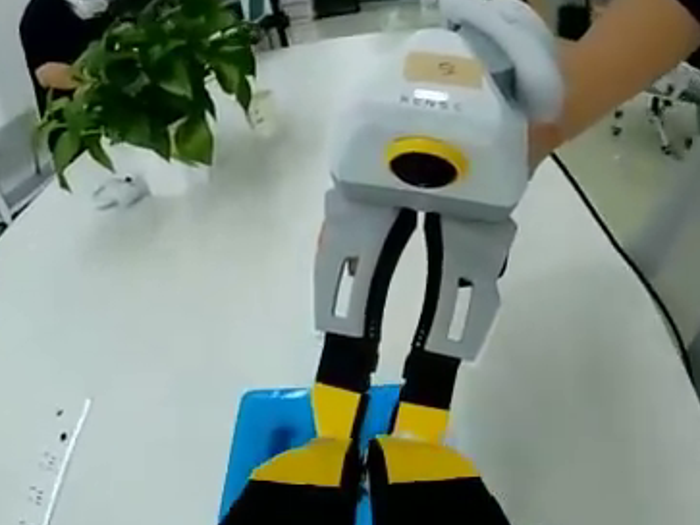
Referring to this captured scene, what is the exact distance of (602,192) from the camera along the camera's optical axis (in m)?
1.669

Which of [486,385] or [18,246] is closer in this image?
[486,385]

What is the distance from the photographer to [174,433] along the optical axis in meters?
0.311

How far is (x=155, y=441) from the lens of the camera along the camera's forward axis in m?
0.306

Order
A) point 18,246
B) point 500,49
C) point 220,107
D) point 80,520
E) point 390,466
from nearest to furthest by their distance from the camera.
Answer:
point 390,466 → point 500,49 → point 80,520 → point 18,246 → point 220,107

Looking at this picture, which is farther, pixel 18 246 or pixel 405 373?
pixel 18 246

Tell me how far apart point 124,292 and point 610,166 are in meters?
2.230

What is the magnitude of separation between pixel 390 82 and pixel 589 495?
28.6 cm

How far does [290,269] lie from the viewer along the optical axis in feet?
1.484

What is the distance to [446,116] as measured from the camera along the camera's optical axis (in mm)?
115

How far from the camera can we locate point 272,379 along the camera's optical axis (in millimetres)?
345

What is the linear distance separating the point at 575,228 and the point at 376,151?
388mm

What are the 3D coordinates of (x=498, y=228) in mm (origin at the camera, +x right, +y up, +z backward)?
(64, 14, -166)

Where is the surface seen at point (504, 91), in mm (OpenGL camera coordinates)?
(54, 60, -127)

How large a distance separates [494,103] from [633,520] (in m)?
0.285

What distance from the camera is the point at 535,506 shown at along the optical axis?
0.726ft

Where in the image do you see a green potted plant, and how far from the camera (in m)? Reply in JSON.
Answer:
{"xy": [151, 80], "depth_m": 0.443}

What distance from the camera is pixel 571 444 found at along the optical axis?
248mm
